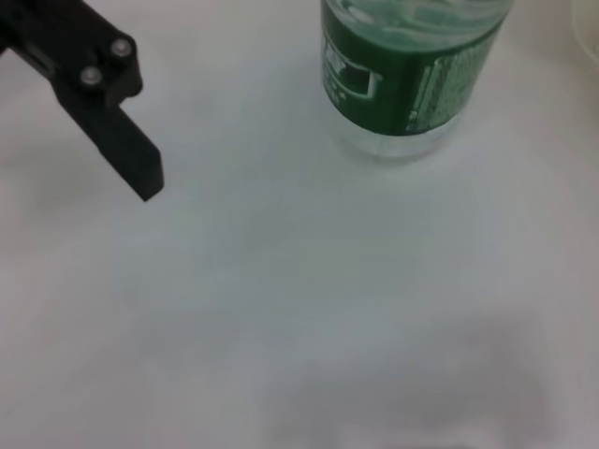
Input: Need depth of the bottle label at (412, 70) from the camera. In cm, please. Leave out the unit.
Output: 16.9
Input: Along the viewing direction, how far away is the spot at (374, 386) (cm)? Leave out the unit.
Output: 21.1
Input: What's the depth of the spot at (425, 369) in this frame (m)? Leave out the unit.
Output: 0.212
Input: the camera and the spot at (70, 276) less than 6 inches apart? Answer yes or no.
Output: no
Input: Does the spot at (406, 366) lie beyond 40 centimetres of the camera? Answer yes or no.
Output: no
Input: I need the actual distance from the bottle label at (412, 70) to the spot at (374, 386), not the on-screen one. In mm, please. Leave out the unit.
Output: 114
